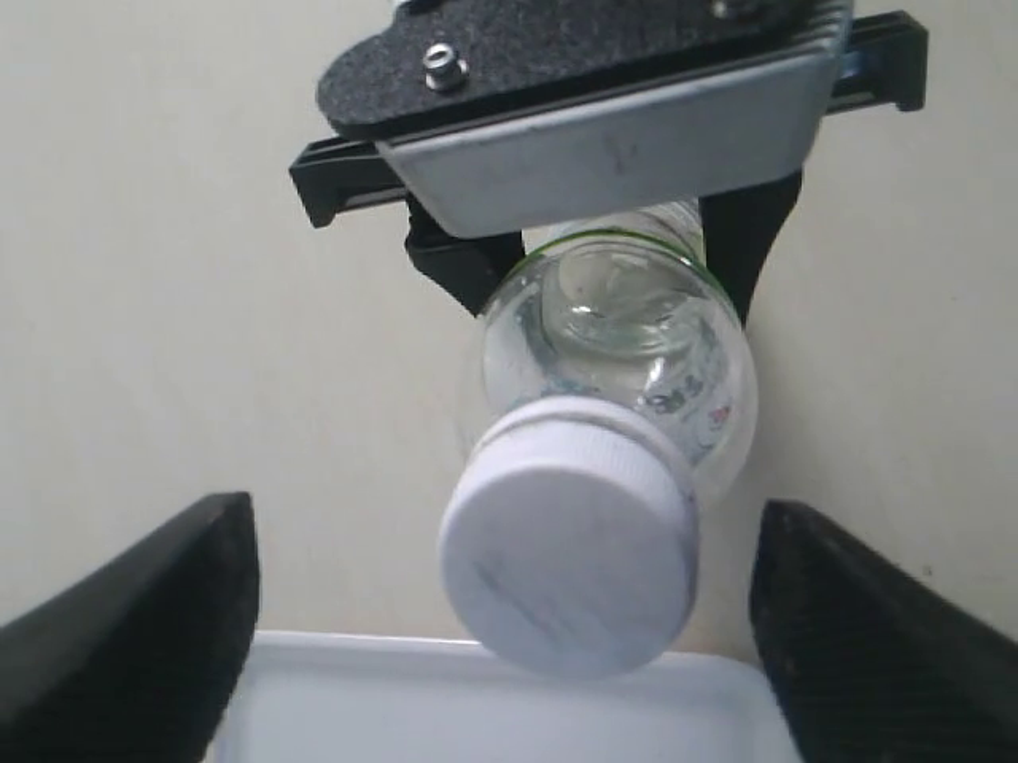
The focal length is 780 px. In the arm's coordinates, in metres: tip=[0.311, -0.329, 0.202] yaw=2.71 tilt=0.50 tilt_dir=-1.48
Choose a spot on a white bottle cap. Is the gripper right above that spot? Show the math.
White bottle cap: at (567, 544)
Going straight down, the gripper lands at: (516, 555)
Offset right in the image ≈ 0.011 m
Offset up in the image ≈ 0.004 m
Image right, in the arm's axes = (cos(yaw), sin(yaw)) = (cos(2.71), sin(2.71)) = (-0.908, 0.418)
Image up, in the arm's axes = (-sin(yaw), cos(yaw)) = (-0.418, -0.908)
Move = offset right × image right + offset up × image up = 0.011 × (-0.908, 0.418) + 0.004 × (-0.418, -0.908) = (-0.012, 0.001) m
New position = tip + move = (0.311, -0.329) + (-0.012, 0.001) = (0.299, -0.328) m
Length of the move = √((-0.012)² + 0.001²) = 0.012 m
Lined up (within 0.02 m)? 0.012 < 0.02, so yes
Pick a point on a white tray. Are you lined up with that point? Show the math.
White tray: at (320, 698)
Going straight down, the gripper lands at: (516, 555)
Offset right in the image ≈ -0.158 m
Offset up in the image ≈ -0.120 m
Image right, in the arm's axes = (cos(yaw), sin(yaw)) = (cos(2.71), sin(2.71)) = (-0.908, 0.418)
Image up, in the arm's axes = (-sin(yaw), cos(yaw)) = (-0.418, -0.908)
Move = offset right × image right + offset up × image up = -0.158 × (-0.908, 0.418) + (-0.120) × (-0.418, -0.908) = (0.194, 0.043) m
New position = tip + move = (0.311, -0.329) + (0.194, 0.043) = (0.505, -0.286) m
Length of the move = √(0.194² + 0.043²) = 0.199 m
Lined up (within 0.02 m)? 0.199 ≥ 0.02, so no
